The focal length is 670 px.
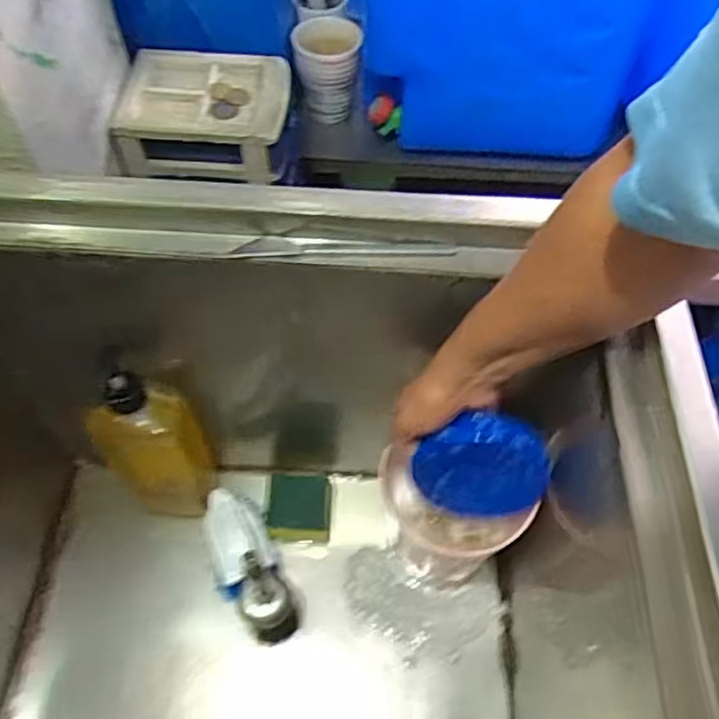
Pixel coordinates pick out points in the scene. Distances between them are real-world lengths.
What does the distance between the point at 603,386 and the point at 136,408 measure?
1.341ft

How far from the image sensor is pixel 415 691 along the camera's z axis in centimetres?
70.3

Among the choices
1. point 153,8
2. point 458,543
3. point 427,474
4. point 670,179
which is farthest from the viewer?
point 153,8

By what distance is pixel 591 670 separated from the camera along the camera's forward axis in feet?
2.298

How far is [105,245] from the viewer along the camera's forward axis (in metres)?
0.508

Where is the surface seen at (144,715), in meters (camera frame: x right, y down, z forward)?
(-0.220, 0.367, 0.696)

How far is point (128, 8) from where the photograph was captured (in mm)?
721

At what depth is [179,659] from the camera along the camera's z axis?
2.390ft

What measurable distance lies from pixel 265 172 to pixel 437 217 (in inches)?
11.23

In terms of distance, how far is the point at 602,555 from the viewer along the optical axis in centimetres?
74.5

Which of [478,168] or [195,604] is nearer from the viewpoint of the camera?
[195,604]

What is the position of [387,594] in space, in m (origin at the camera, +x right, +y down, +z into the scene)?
(0.033, 0.266, 0.750)

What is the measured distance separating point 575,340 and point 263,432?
504 mm

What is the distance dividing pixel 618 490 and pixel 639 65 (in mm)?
513

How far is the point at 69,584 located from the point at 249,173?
491mm

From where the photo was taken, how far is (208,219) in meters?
0.505

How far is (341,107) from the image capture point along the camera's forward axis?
89.8 centimetres

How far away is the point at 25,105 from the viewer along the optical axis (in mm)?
516

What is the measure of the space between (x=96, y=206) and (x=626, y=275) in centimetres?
37.5

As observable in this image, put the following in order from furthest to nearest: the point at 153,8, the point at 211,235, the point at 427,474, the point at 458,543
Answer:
the point at 153,8 → the point at 458,543 → the point at 427,474 → the point at 211,235

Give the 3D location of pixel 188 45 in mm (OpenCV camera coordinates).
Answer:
(-193, -359, 781)

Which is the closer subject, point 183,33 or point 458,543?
point 458,543
